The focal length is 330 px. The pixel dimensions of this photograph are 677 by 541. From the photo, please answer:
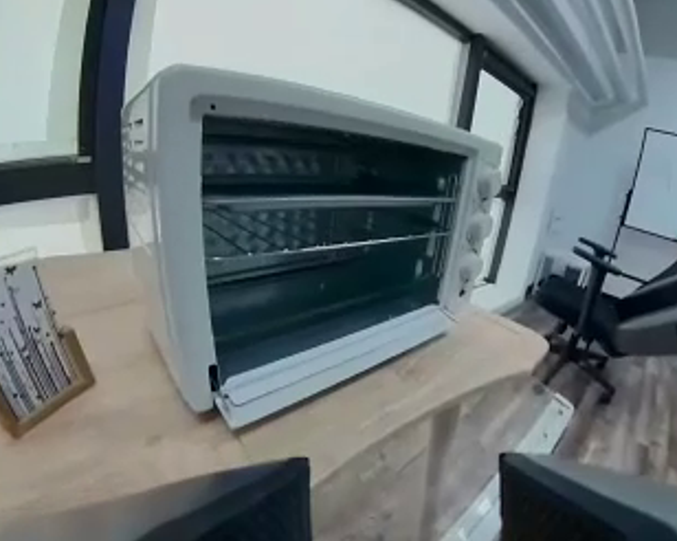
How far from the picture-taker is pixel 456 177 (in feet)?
1.323

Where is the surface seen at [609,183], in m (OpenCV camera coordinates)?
(2.369, -0.827, 2.304)

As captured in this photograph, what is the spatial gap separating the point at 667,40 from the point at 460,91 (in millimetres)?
2298

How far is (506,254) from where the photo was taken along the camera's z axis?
2.544 meters

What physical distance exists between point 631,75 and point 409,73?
185.8 centimetres

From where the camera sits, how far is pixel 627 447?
3.087 feet

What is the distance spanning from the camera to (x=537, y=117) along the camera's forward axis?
2.146 m

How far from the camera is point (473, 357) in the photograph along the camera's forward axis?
0.395 m

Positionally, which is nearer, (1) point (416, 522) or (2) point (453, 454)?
(1) point (416, 522)

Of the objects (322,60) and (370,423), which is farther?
(322,60)

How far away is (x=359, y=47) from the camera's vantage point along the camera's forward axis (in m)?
1.269

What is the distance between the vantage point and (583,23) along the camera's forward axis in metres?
1.329

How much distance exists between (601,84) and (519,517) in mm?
3219

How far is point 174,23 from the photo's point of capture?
871 mm

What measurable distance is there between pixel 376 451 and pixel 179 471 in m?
0.161

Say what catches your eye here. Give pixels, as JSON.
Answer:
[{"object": "glass door", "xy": [429, 476]}]

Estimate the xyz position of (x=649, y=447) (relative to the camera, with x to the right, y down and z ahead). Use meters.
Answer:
(1.296, 0.761, 0.913)
